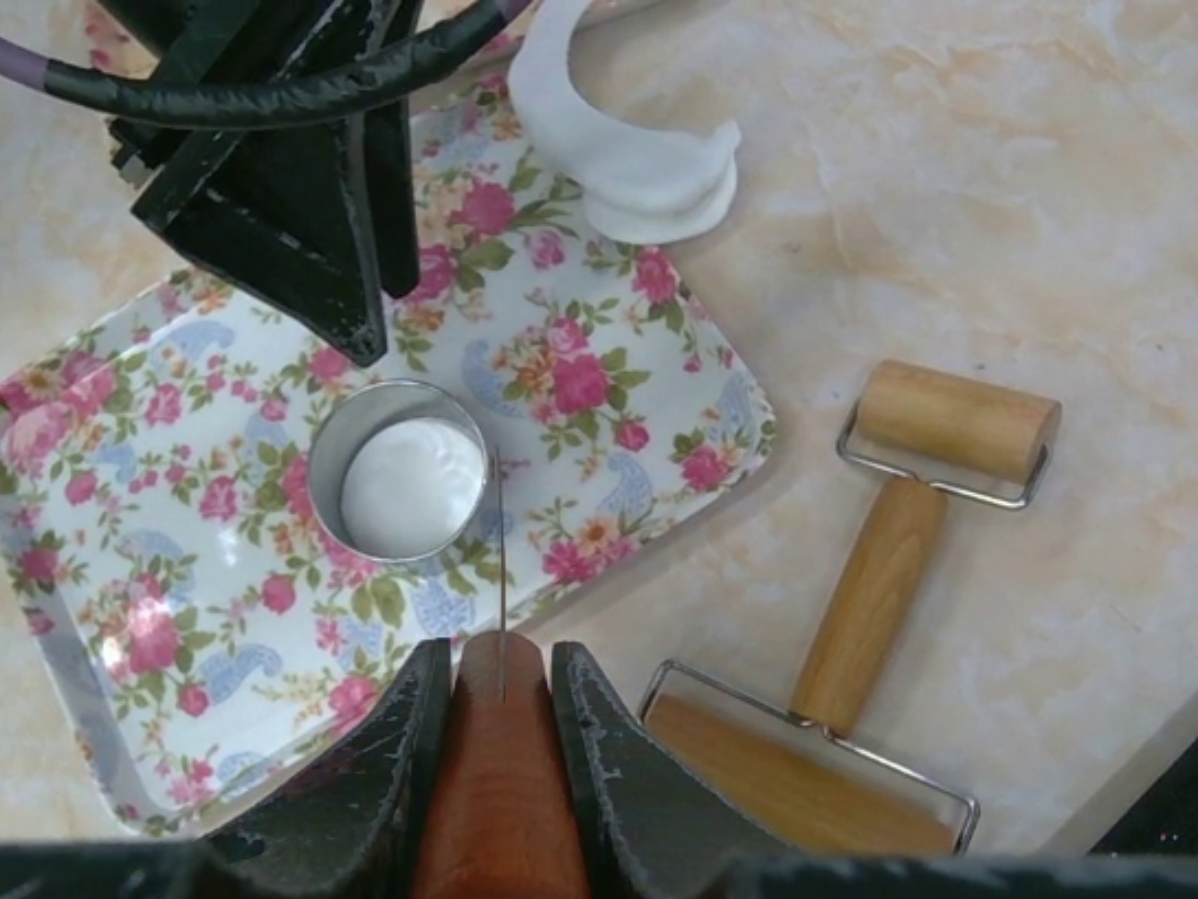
**Does the brown wooden handle at column 893, row 548 or the floral tray at column 227, row 636 sit farther from the camera? Return JSON.**
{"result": "floral tray"}

**check: width of the brown wooden handle at column 893, row 548 < 50 mm? Return JSON.**
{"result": true}

**Report the longest visible dimension of the brown wooden handle at column 893, row 548. Report lengths in mm. No need to be exact. Return JSON.**
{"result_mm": 88}

